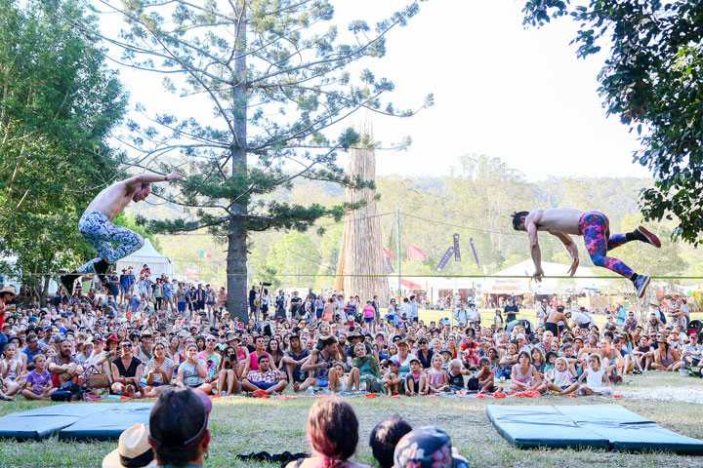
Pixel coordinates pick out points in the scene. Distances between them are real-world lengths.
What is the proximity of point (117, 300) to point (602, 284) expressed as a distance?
29.7 meters

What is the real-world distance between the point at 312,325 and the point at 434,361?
19.7 ft

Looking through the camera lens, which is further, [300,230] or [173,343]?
[300,230]

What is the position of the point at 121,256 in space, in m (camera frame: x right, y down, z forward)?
(-2.11, 0.21, 5.88)

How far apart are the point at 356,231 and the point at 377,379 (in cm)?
1718

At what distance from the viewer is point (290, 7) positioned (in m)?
16.0

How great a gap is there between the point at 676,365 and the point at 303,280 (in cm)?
4475

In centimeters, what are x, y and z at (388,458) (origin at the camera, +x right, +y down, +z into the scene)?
(14, 83, 236)

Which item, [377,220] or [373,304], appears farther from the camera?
[377,220]

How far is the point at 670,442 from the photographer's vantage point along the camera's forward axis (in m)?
5.02

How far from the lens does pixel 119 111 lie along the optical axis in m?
16.8

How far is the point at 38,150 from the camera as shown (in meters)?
18.4

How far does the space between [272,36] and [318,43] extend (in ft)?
3.92

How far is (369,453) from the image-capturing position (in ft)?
17.3

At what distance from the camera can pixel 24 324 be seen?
38.0 feet

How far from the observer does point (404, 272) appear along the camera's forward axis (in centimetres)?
4884

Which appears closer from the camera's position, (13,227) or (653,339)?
(653,339)

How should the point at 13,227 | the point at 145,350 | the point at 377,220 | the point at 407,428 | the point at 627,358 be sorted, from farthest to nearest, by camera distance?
the point at 377,220
the point at 13,227
the point at 627,358
the point at 145,350
the point at 407,428

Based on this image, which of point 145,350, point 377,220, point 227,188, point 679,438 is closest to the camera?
point 679,438

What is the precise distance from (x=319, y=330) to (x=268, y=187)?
4358mm

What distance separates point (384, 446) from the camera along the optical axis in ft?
7.64

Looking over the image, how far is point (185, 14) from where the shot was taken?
51.9 feet

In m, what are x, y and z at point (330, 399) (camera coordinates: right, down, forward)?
(-0.07, 0.55, 2.14)
